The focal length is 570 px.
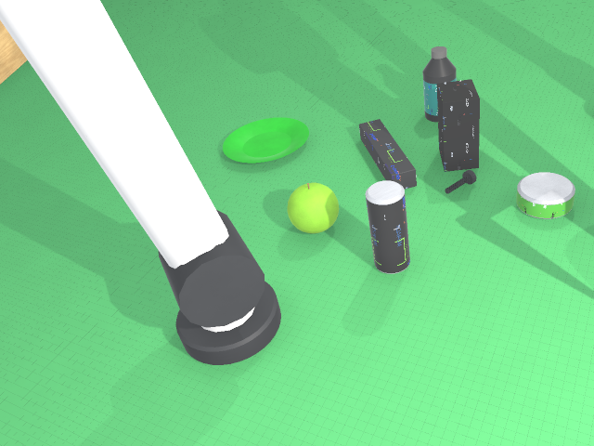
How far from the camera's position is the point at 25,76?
1.783 meters

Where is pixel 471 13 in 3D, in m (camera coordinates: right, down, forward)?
(0.492, -0.592, 1.577)

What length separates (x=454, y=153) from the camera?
0.973 meters

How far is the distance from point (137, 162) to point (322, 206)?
14.23 inches

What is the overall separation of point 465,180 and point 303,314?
0.371m

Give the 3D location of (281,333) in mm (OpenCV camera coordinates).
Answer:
(-20, 149, 772)

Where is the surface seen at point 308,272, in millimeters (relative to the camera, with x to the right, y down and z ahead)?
(18, 75, 857)

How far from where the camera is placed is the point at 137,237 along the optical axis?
3.315 ft

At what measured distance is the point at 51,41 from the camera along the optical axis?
49.6 cm

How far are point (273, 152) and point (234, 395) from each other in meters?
0.567

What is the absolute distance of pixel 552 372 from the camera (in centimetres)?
64.4

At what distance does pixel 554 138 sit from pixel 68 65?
842mm

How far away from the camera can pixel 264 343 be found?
751 millimetres

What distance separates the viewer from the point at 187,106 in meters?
1.408

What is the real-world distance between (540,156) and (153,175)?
27.54 inches

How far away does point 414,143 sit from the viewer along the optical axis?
1090mm

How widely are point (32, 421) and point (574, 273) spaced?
73.3cm

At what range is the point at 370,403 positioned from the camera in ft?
2.165
